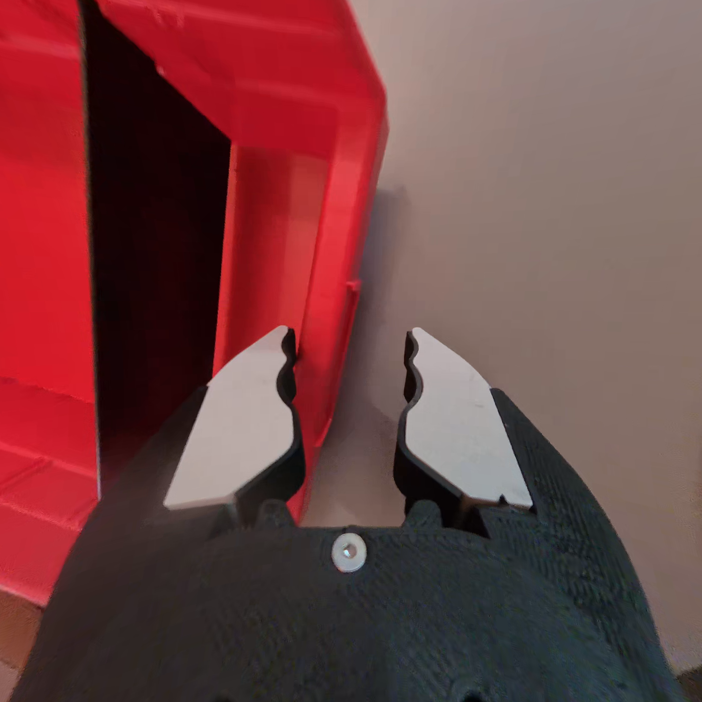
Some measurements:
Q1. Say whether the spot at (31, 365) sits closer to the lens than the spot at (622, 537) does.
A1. no

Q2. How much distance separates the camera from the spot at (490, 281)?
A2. 15.5 cm

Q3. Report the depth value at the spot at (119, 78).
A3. 8.9 cm

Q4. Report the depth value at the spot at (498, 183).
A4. 14.3 cm

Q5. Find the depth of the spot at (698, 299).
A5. 14.1 cm

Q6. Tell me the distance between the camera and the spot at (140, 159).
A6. 10.2 cm

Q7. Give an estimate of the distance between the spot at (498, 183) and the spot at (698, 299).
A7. 11.1 cm

